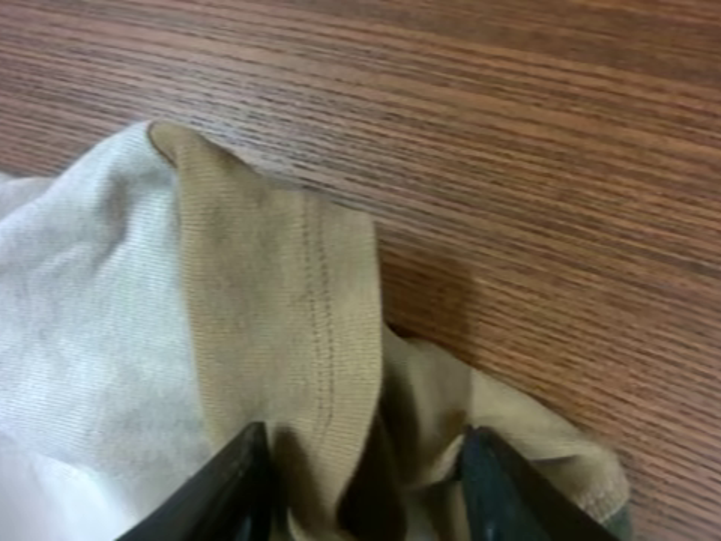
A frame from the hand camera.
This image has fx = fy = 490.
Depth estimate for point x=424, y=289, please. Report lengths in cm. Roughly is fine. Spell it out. eleven centimetres
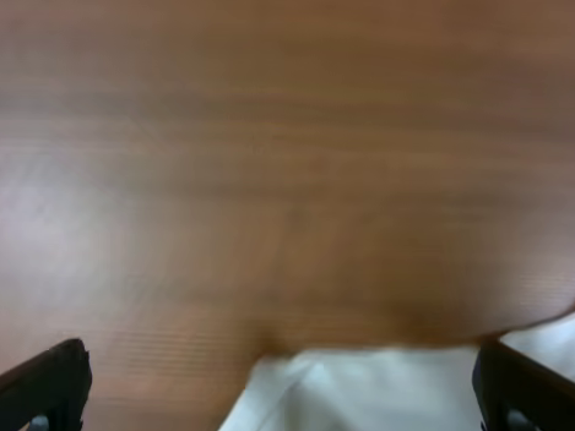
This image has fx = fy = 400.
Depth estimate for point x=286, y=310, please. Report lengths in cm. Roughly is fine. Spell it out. twenty centimetres
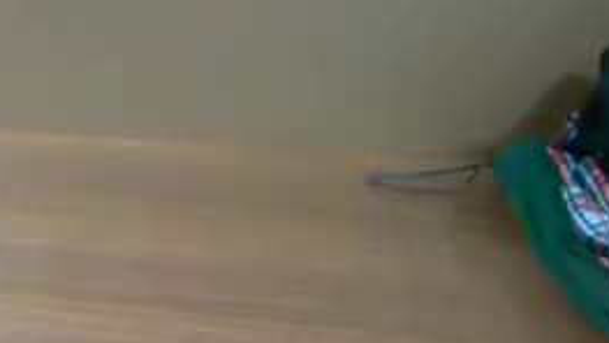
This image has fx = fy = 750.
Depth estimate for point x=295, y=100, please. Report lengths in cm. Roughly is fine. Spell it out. sixty-one centimetres
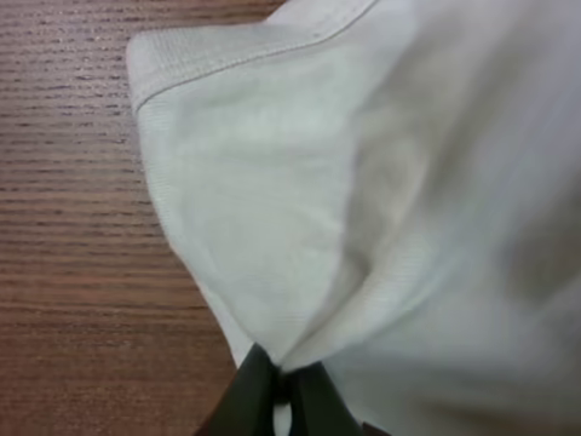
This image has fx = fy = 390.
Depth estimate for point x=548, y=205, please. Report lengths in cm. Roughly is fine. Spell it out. ten centimetres
